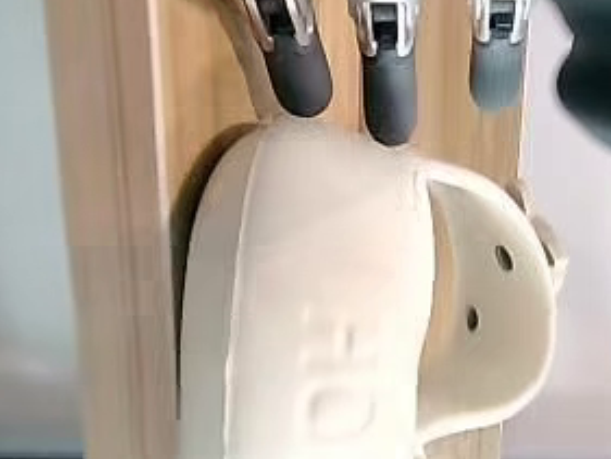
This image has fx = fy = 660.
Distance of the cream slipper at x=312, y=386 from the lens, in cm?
9.3 centimeters
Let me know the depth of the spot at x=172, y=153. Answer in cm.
9.7 centimeters
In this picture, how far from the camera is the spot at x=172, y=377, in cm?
9.9 centimeters
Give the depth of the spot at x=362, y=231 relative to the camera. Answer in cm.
10.0 centimeters
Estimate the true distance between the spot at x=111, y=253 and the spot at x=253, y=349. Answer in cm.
2.5 centimeters
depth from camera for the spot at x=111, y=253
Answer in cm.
10.0 centimeters
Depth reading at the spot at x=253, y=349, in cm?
9.2 centimeters
